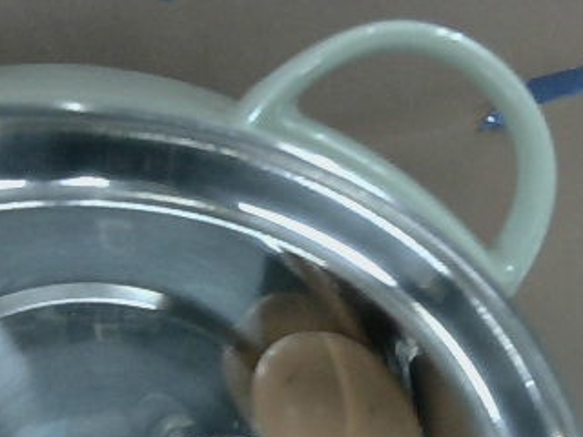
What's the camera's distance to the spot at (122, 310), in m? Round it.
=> roughly 0.26 m
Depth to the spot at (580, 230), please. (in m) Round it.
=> roughly 0.33 m
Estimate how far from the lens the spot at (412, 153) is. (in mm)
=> roughly 310 mm
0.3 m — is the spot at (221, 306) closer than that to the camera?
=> yes
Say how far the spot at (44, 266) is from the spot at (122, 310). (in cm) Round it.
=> roughly 3 cm
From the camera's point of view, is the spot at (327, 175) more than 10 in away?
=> no
